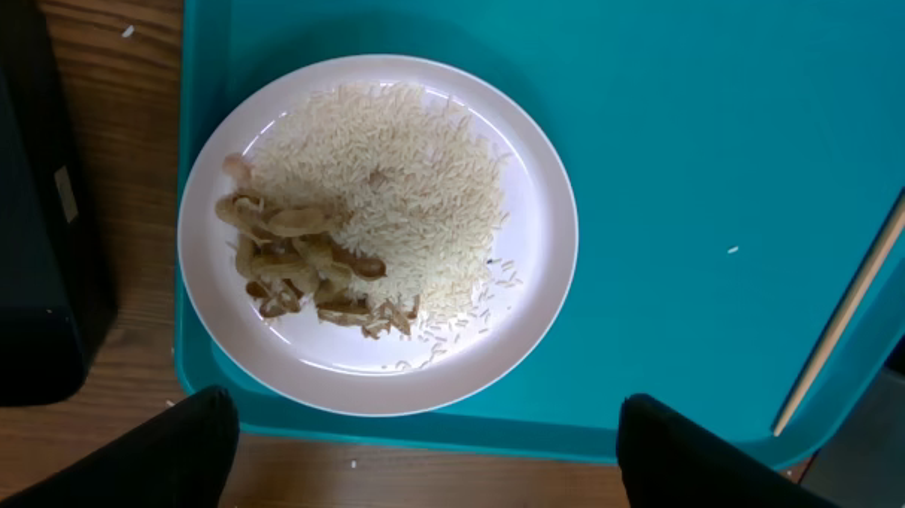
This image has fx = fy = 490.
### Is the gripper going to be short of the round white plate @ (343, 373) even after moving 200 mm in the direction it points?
No

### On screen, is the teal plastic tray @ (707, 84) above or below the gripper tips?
Above

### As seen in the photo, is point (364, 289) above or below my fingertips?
Above

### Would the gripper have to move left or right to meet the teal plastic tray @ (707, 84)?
right

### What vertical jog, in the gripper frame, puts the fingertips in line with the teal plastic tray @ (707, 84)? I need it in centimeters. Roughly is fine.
4 up

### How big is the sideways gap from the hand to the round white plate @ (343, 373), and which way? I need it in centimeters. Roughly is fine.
5 to the left

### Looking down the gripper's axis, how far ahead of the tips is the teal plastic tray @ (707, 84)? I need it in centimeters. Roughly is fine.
17

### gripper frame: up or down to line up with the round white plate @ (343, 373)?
down

